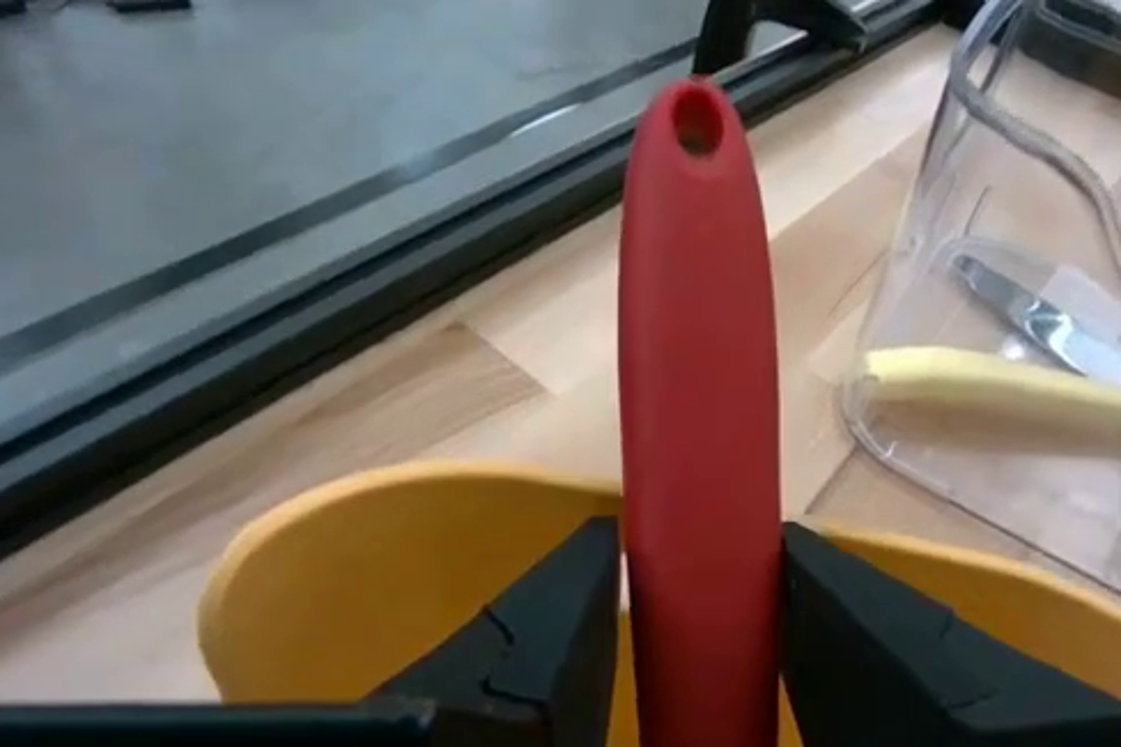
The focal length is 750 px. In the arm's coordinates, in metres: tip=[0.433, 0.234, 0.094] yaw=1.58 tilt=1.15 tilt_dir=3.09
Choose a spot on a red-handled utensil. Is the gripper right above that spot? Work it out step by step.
Red-handled utensil: pixel (699, 357)
Spot straight below the gripper: (695, 550)
Gap right in the image ≈ -0.006 m
Gap up in the image ≈ 0.003 m
Image right, in the arm's axes = (cos(yaw), sin(yaw)) = (cos(1.58), sin(1.58)) = (-0.009, 1.000)
Image up, in the arm's axes = (-sin(yaw), cos(yaw)) = (-1.000, -0.009)
Move = gap right × image right + gap up × image up = -0.006 × (-0.009, 1.000) + 0.003 × (-1.000, -0.009) = (-0.003, -0.006) m
Target = tip + move = (0.433, 0.234) + (-0.003, -0.006) = (0.430, 0.228) m
Length of the move = √((-0.003)² + (-0.006)²) = 0.007 m
Lined up (within 0.02 m)? 0.007 < 0.02, so yes
